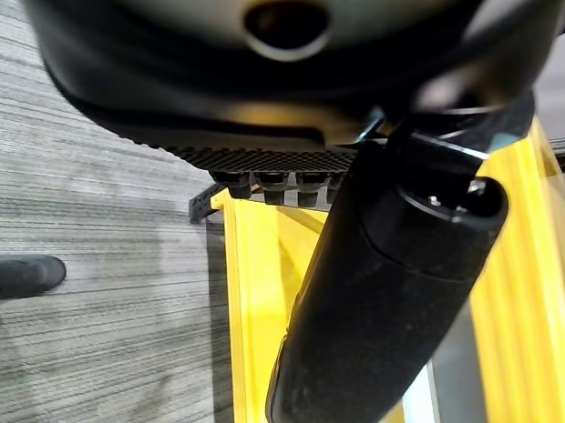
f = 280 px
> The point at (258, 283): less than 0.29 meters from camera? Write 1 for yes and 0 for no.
0
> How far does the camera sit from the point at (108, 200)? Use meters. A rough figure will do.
~0.56 meters
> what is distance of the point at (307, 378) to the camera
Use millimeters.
~84 millimeters
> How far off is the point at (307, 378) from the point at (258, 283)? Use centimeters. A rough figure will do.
~42 centimeters
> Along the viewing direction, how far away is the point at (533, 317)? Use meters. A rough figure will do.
~0.19 meters
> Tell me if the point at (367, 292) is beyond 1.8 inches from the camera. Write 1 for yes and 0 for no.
1
